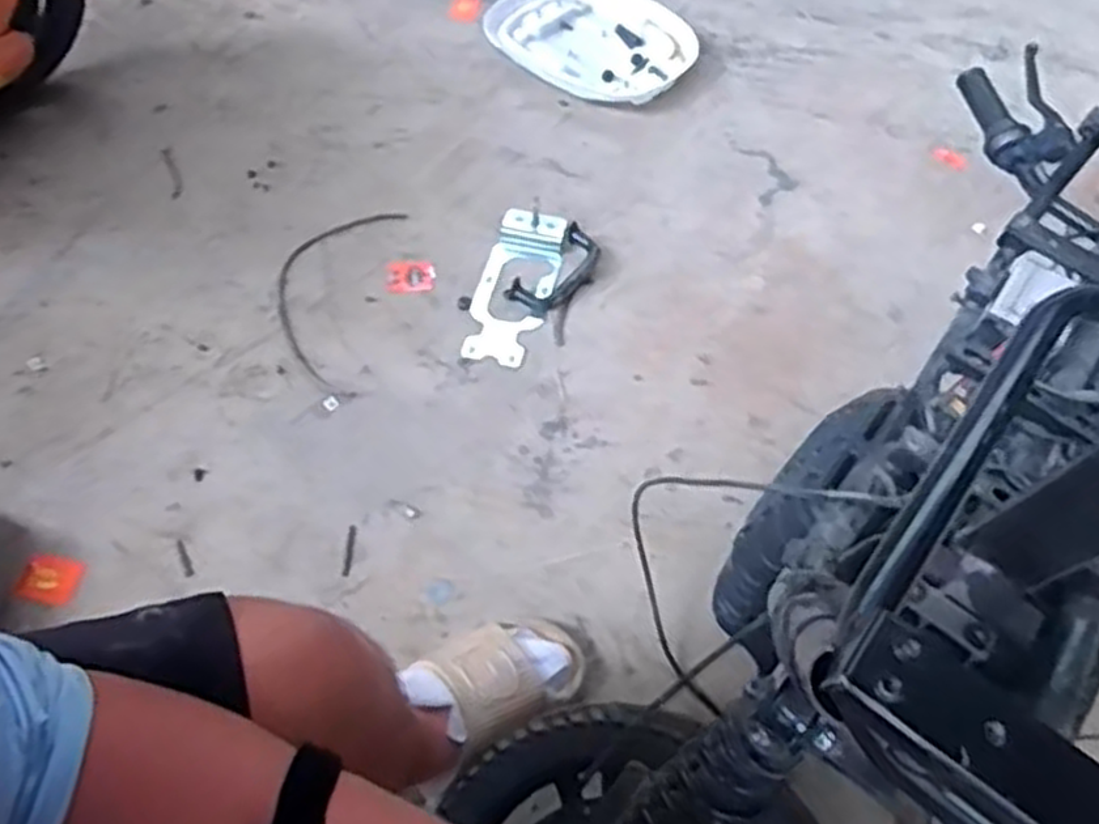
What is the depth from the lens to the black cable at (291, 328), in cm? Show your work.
Edge pixels: (388, 212), (334, 397)
Physical size across the line of sight ≈ 26.9 cm
Size in pixels = √((388 - 334)² + (397 - 212)²) = 193 px
Focal length ≈ 920 px
Depth = focal length · physical size / size in pixels = 920 · 26.9 / 193 = 128.2 cm
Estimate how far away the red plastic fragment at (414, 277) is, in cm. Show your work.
Edge pixels: (386, 277), (436, 277)
Physical size across the line of sight ≈ 7.1 cm
Size in pixels = 436 - 386 = 50 px
Depth = focal length · physical size / size in pixels = 920 · 7.1 / 50 = 130.6 cm
